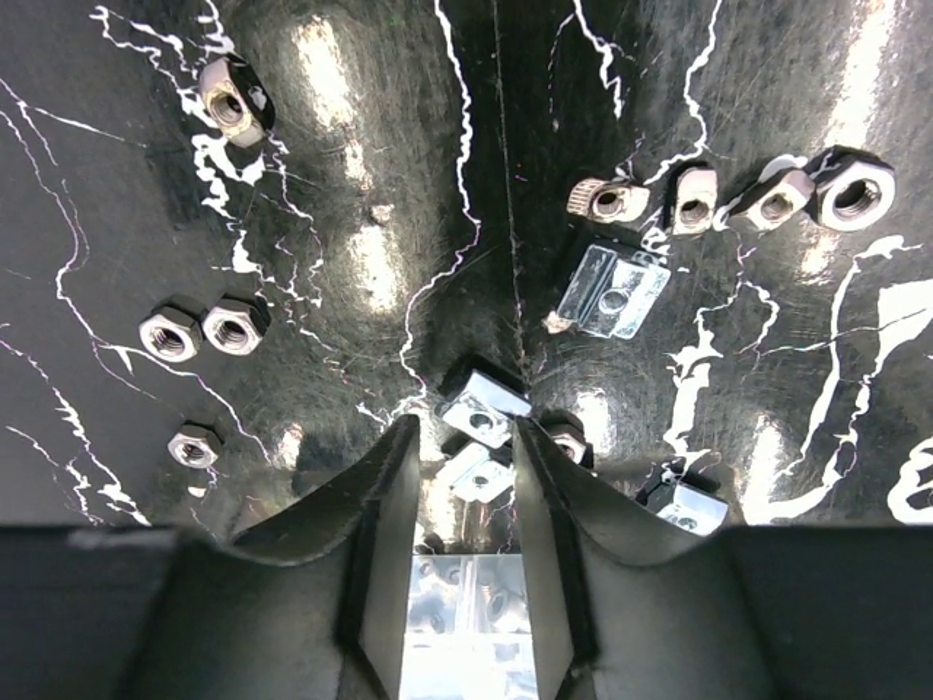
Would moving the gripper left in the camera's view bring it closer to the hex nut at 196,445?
Yes.
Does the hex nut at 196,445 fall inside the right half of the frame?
No.
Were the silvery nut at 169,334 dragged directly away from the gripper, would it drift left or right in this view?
Left.
